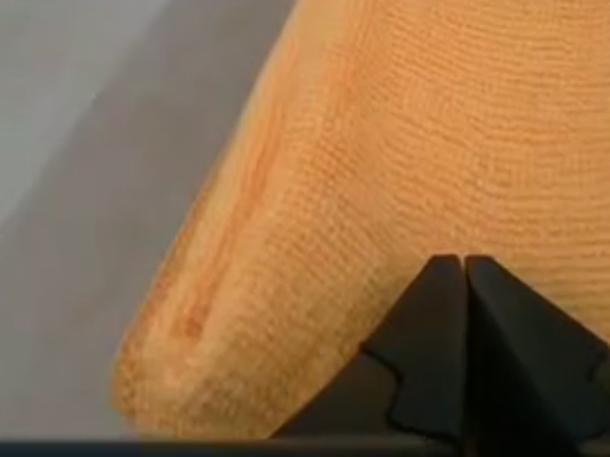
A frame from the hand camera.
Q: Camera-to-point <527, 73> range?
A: Around 13.2 cm.
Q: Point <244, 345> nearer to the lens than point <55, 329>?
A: yes
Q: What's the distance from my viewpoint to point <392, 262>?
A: It's roughly 11.8 cm from the lens.
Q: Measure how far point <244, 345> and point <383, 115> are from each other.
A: I get 4.9 cm.
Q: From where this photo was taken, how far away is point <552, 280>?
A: 11.1 cm or so.
